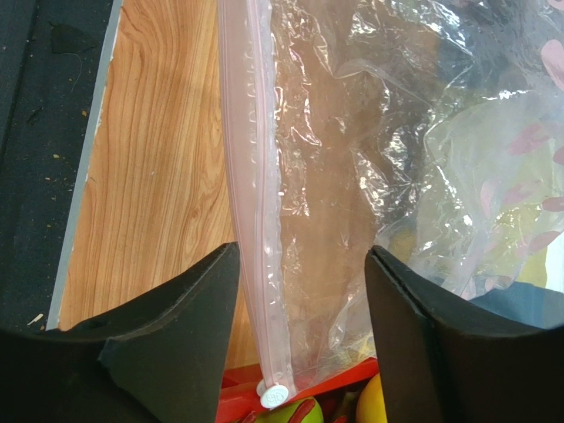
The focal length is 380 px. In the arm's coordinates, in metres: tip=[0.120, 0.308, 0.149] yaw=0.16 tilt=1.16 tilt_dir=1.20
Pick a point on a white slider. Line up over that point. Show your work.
White slider: at (274, 395)
Going straight down, the gripper lands at: (139, 242)
Gap right in the picture ~ 0.020 m
Gap up in the picture ~ -0.072 m
Picture right, in the arm's axes = (cos(yaw), sin(yaw)) = (cos(0.16), sin(0.16)) = (0.987, 0.159)
Picture up, in the arm's axes = (-sin(yaw), cos(yaw)) = (-0.159, 0.987)
Move = gap right * picture right + gap up * picture up = 0.020 * (0.987, 0.159) + (-0.072) * (-0.159, 0.987) = (0.031, -0.068) m
New position = tip + move = (0.120, 0.308) + (0.031, -0.068) = (0.151, 0.240) m
Length of the move = sqrt(0.031**2 + (-0.068)**2) = 0.075 m
Lined up before moving (within 0.02 m)? 0.075 >= 0.02, so no
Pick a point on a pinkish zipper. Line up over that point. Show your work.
Pinkish zipper: at (253, 176)
Going straight down, the gripper lands at: (139, 242)
Gap right in the picture ~ -0.013 m, ignoring height (the point only appears right of the landing spot because of the viewpoint)
Gap up in the picture ~ 0.031 m
Picture right, in the arm's axes = (cos(yaw), sin(yaw)) = (cos(0.16), sin(0.16)) = (0.987, 0.159)
Picture up, in the arm's axes = (-sin(yaw), cos(yaw)) = (-0.159, 0.987)
Move = gap right * picture right + gap up * picture up = -0.013 * (0.987, 0.159) + 0.031 * (-0.159, 0.987) = (-0.018, 0.029) m
New position = tip + move = (0.120, 0.308) + (-0.018, 0.029) = (0.102, 0.337) m
Length of the move = sqrt((-0.018)**2 + 0.029**2) = 0.034 m
Lined up before moving (within 0.02 m)? 0.034 >= 0.02, so no
